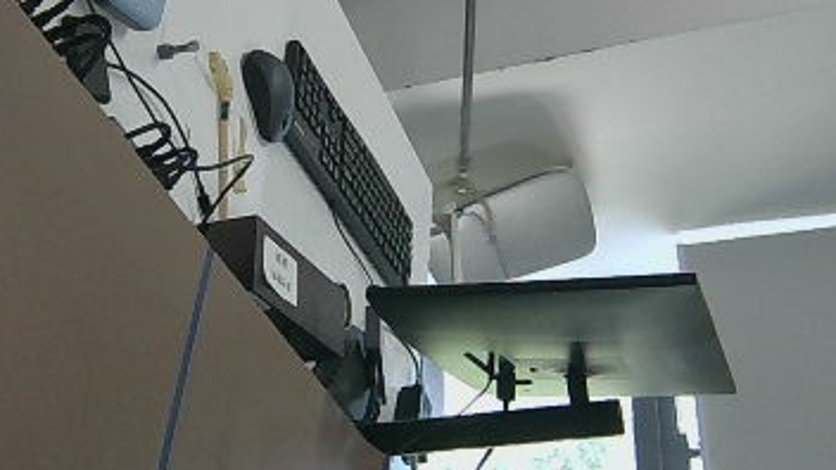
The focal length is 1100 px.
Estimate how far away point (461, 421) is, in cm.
128.9
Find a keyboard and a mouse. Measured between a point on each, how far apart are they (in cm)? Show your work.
Keyboard: pixel (324, 141), depth: about 140.7 cm
Mouse: pixel (264, 77), depth: about 124.7 cm
Offset across the image: about 9.8 cm
Depth offset = 140.7 - 124.7 = 16.0 cm
Distance = sqrt(offset across the image^2 + depth offset^2) = sqrt(9.8^2 + 16.0^2) = 18.8 cm
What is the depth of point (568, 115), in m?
2.521
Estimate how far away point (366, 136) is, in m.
1.598
